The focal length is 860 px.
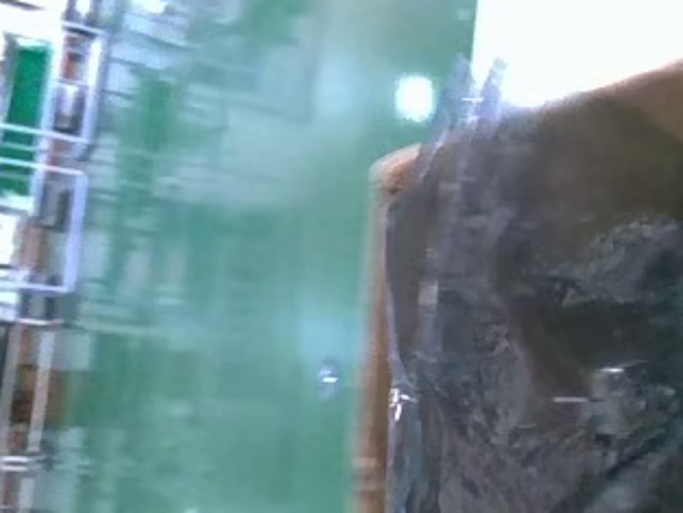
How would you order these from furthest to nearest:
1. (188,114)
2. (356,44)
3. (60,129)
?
(60,129), (188,114), (356,44)

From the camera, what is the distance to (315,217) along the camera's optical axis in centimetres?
261.6

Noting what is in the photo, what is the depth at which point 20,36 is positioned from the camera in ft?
19.676

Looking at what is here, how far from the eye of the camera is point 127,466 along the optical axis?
405.4cm

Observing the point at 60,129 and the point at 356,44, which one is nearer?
the point at 356,44

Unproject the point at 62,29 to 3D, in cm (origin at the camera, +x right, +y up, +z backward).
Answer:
(-194.9, 158.5, -606.2)

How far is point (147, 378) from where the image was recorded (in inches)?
156.79

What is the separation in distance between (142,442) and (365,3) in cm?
231.4

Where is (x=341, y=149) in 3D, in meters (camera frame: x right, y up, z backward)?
(0.002, 0.312, -2.528)

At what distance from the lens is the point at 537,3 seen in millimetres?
502

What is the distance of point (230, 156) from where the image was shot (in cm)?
342.7

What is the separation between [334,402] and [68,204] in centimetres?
424.1

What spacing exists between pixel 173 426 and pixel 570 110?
3.500m

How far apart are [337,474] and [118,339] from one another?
100.96 inches

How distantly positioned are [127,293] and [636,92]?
4500 mm

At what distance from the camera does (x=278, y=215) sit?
9.490 feet

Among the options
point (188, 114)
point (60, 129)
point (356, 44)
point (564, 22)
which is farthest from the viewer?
point (60, 129)

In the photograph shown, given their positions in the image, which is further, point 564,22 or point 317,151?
point 317,151

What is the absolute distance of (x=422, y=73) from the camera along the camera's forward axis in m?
2.167

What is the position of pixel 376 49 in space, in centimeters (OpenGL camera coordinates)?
(10.0, 58.1, -241.9)

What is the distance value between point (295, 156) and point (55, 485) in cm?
354.3

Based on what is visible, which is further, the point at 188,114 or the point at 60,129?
the point at 60,129

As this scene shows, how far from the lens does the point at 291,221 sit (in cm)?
278.6
